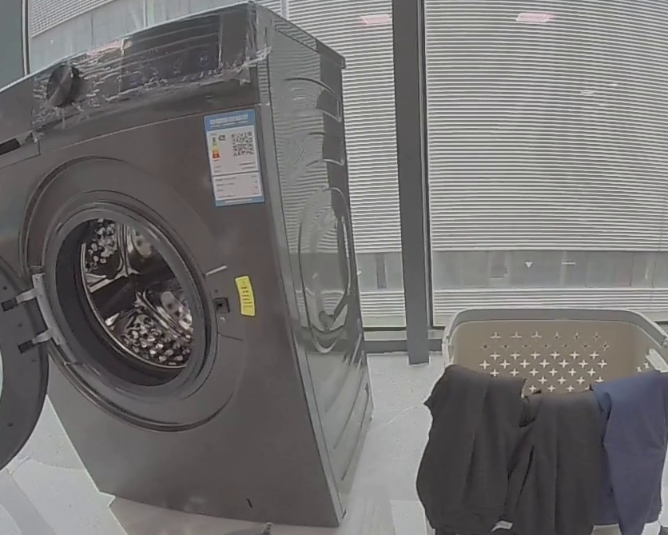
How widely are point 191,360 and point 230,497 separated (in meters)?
0.304

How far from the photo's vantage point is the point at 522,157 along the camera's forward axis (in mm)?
1143

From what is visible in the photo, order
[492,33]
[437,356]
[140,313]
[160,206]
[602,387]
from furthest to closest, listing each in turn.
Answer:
[437,356]
[492,33]
[140,313]
[160,206]
[602,387]

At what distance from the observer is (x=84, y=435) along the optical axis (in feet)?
2.605

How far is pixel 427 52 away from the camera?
1130 millimetres

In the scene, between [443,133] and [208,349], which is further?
[443,133]

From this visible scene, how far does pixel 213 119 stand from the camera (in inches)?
20.00

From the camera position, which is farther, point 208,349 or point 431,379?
point 431,379

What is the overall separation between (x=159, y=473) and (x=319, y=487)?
337 mm

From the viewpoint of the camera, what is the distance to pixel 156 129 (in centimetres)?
53.1

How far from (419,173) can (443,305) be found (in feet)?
1.559

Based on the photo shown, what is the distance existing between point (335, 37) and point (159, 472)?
115.6 cm

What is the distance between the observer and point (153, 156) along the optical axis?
1.786 ft

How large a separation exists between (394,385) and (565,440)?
706 mm

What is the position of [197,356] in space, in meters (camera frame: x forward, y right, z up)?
(0.630, -0.209, -0.128)

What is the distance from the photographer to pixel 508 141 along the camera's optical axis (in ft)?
3.744

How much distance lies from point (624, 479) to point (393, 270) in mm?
950

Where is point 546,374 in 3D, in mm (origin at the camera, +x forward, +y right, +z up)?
(730, 413, -209)

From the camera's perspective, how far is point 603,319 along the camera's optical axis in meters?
0.667

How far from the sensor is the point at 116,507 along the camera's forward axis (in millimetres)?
839

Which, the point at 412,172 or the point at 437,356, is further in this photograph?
the point at 437,356

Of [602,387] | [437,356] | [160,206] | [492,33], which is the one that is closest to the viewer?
[602,387]

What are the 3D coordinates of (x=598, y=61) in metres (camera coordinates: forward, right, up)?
(1.003, 0.724, 0.635)
